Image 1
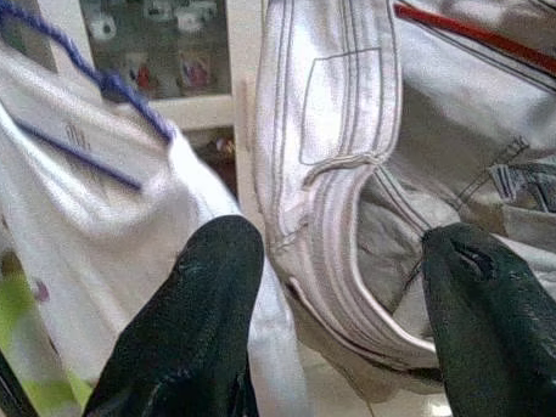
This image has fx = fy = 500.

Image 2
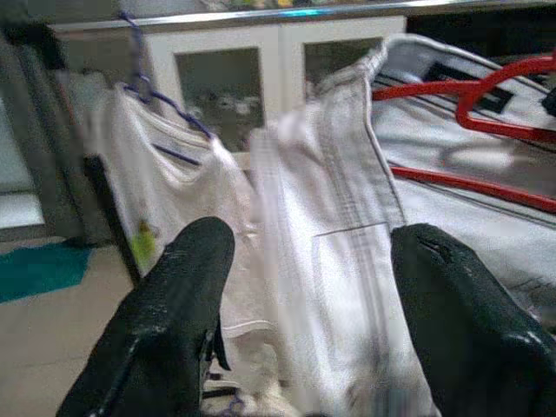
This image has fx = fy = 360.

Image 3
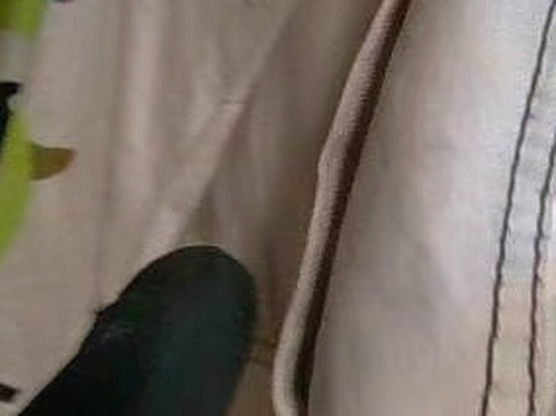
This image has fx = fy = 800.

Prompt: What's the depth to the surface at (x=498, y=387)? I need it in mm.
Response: 96

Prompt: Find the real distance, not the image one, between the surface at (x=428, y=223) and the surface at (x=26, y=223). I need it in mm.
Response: 501

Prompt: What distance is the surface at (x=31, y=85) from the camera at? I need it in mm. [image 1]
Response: 298

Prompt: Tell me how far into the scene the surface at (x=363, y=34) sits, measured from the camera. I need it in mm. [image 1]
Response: 293

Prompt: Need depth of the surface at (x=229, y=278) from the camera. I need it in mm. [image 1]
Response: 79

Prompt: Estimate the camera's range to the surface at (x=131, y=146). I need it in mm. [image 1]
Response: 273

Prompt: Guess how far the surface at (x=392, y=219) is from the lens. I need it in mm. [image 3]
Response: 98

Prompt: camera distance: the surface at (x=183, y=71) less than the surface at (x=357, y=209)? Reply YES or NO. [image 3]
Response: NO

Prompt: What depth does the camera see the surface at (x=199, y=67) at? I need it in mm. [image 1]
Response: 928

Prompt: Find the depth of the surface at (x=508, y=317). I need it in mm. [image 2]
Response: 61

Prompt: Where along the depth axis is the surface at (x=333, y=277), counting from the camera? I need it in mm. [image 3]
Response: 106

